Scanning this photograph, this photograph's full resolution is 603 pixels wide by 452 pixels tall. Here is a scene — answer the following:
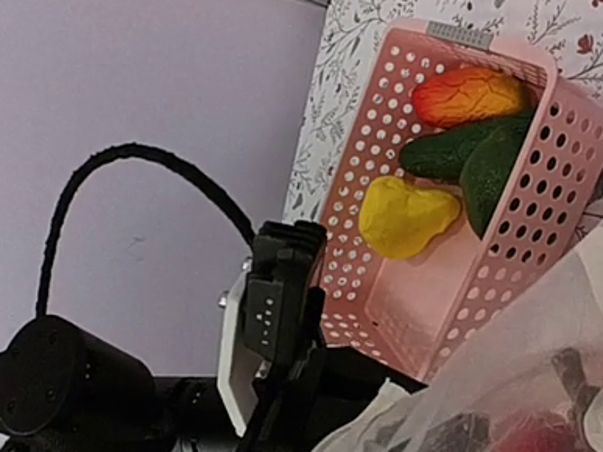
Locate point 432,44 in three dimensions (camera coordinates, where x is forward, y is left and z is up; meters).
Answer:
(0.416, -0.107, 0.152)

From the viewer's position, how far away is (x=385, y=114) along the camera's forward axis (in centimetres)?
45.7

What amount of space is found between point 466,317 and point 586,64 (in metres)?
0.198

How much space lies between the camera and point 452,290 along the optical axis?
42.1cm

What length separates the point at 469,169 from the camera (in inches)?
12.69

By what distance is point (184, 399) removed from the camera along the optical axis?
0.832 feet

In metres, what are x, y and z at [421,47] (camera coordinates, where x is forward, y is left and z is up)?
(0.431, -0.101, 0.154)

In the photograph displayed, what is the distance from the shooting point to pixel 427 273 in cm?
45.3

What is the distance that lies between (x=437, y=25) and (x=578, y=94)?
129 mm

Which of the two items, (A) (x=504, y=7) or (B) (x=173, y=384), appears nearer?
(B) (x=173, y=384)

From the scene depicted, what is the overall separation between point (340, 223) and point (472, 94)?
0.581 feet

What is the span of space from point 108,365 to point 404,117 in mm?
339

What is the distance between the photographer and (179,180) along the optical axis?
78.5cm

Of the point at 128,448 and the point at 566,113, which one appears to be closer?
the point at 128,448

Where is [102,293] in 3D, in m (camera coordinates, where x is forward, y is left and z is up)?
(0.760, 0.302, -0.098)

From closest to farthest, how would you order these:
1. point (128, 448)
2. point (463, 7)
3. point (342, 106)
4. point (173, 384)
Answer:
1. point (128, 448)
2. point (173, 384)
3. point (463, 7)
4. point (342, 106)

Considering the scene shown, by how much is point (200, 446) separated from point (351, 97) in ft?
1.652

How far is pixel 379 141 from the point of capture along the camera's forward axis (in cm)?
46.6

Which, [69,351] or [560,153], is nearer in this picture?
[69,351]

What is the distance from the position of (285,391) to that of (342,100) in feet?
1.667

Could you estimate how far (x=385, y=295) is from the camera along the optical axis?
507mm

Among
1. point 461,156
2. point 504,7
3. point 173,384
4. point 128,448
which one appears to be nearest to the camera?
point 128,448

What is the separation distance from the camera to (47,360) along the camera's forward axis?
8.21 inches
